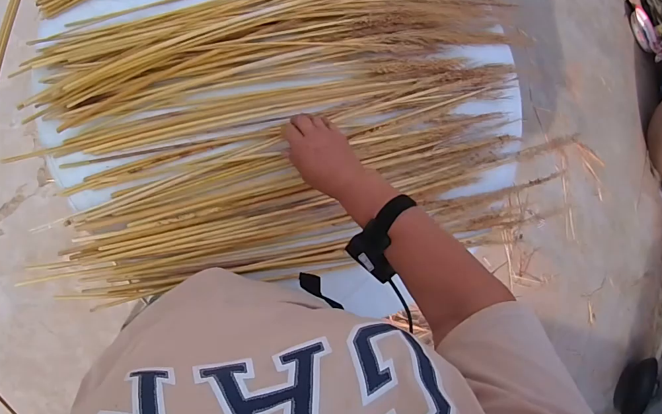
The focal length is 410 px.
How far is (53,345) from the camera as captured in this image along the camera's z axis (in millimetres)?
1053

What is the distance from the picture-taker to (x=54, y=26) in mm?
487

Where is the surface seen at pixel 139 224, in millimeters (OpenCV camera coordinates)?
(-263, 26, 518)

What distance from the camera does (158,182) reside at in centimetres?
53.4

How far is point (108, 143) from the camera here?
514 millimetres

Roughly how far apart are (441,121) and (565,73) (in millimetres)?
1803

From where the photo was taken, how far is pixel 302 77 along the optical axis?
60.2 centimetres

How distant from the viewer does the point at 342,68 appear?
61.9cm

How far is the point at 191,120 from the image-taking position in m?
0.555

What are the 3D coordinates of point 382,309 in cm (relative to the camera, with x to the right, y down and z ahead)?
(8.7, 16.2, 63.8)

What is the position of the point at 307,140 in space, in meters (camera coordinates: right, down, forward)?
(-0.029, -0.083, 0.507)

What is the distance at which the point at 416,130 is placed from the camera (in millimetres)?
659

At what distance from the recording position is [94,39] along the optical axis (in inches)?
19.36

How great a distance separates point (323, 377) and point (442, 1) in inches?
27.50

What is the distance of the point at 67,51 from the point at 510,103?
0.789m

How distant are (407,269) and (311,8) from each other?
423 millimetres

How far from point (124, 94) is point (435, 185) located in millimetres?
508

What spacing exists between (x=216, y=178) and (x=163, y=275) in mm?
158
